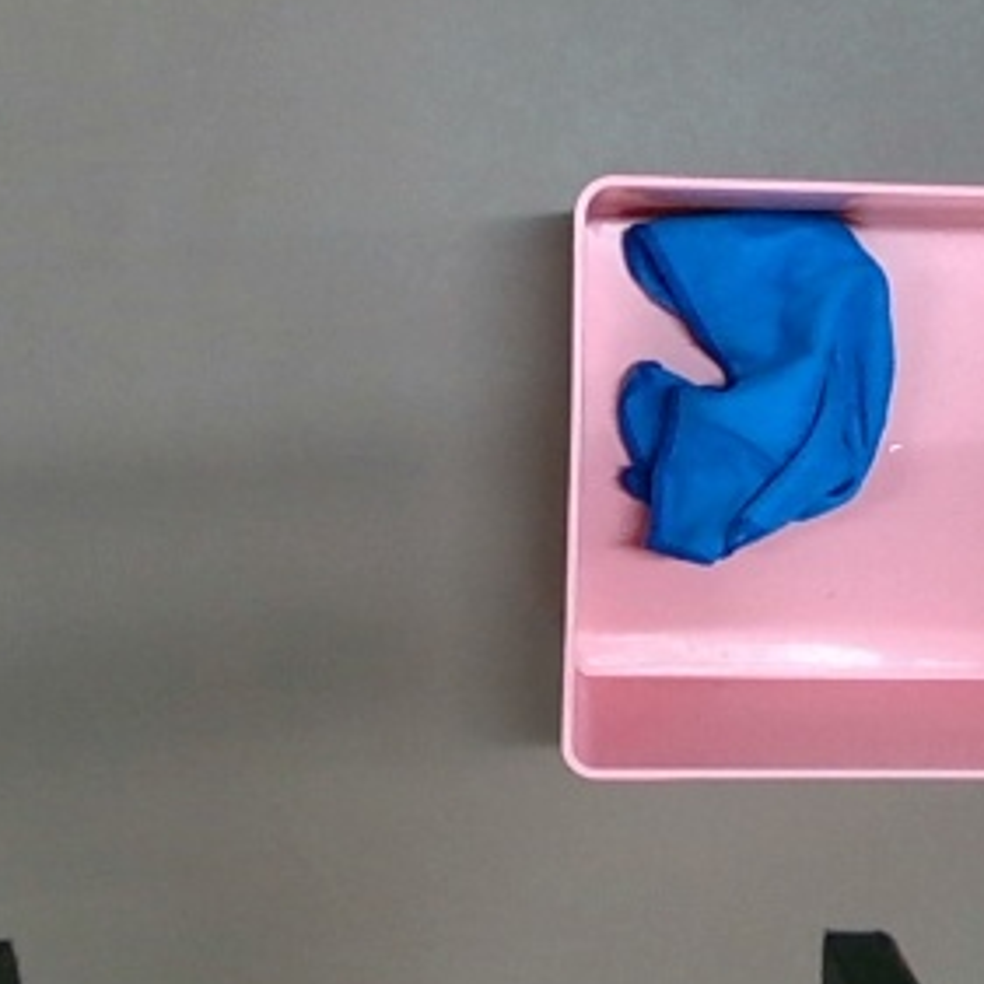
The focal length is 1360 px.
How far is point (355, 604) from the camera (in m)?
0.646
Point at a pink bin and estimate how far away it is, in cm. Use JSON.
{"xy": [964, 730], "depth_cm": 60.4}
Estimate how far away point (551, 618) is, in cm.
64.8
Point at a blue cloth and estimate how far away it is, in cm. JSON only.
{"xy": [758, 421], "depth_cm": 58.5}
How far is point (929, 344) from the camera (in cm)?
62.8
